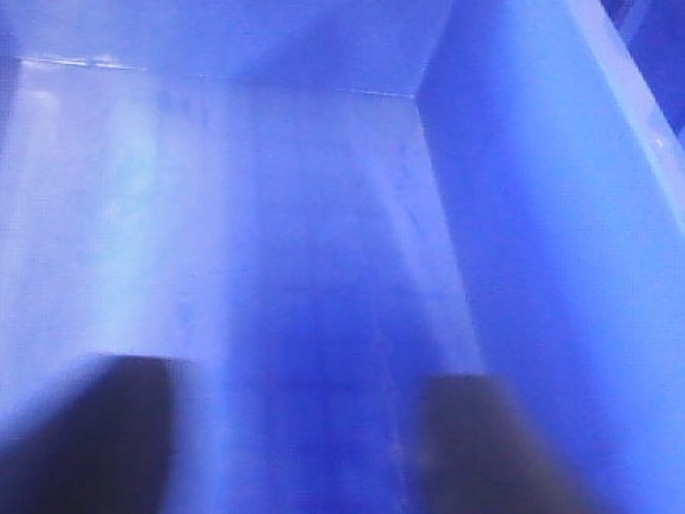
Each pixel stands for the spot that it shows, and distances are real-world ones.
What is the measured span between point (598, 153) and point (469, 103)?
0.494ft

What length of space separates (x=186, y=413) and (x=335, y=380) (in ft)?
0.265

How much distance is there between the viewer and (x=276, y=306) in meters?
0.431

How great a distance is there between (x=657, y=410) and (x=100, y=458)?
0.253m

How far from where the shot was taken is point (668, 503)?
0.287 meters

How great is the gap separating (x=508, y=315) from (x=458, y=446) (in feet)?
1.071

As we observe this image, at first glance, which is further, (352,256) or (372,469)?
(352,256)

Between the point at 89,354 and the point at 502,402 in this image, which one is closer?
the point at 502,402

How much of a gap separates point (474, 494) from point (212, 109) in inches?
18.26

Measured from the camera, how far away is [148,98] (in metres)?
0.511

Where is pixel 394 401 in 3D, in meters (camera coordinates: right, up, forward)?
(0.027, -0.076, 0.410)

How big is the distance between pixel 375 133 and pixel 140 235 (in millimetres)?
192

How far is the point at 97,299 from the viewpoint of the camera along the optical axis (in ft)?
1.326

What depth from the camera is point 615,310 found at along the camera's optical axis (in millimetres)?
321

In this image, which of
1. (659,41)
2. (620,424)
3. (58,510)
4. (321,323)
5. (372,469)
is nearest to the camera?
(58,510)

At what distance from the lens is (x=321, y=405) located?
398 millimetres

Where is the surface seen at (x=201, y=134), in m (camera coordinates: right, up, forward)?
(-0.094, 0.081, 0.503)

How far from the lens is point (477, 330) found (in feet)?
1.468

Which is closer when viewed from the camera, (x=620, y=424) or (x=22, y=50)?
(x=620, y=424)

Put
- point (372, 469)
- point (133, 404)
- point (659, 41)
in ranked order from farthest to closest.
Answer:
point (659, 41) > point (372, 469) > point (133, 404)

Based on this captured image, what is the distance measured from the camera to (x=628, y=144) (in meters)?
0.317

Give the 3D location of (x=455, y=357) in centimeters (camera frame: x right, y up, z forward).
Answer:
(6.3, -5.6, 43.7)

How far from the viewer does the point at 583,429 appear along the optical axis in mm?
341
